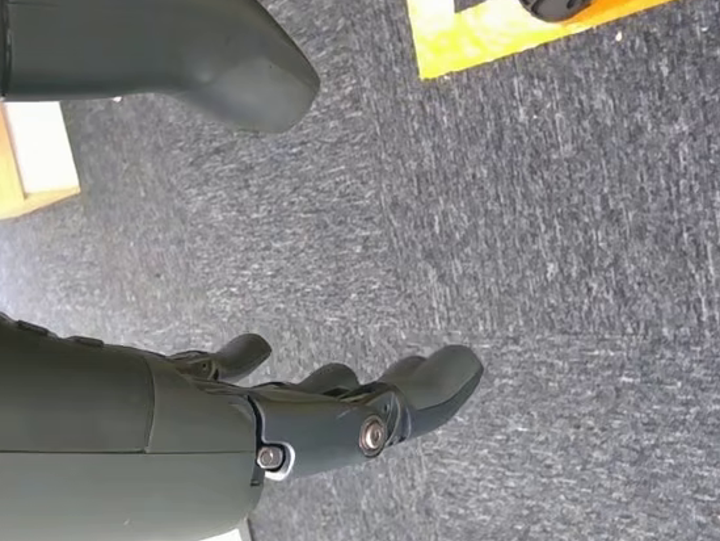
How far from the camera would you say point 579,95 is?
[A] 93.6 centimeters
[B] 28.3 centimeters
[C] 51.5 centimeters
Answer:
[C]
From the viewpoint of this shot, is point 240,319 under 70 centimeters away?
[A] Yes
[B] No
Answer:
[B]
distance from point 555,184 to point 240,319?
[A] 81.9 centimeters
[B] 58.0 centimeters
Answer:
[B]
